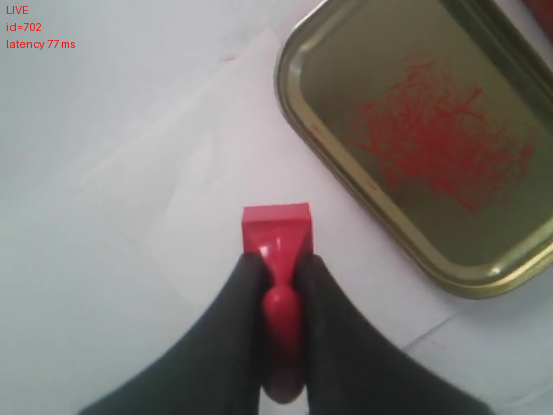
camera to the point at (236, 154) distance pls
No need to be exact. The depth is 183 mm.
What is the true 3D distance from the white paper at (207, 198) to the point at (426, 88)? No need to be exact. Around 102 mm.
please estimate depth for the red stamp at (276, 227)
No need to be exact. The depth is 112 mm.
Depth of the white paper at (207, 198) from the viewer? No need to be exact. Maybe 187 mm.
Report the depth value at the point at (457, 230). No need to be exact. About 183 mm from the camera.
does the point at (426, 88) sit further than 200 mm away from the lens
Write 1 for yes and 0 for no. 0
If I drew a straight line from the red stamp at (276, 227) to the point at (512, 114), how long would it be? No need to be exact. Roughly 119 mm in a straight line.
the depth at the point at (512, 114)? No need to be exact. 172 mm.
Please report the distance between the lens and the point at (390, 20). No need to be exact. That's 169 mm.
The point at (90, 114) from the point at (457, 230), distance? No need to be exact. Approximately 165 mm.
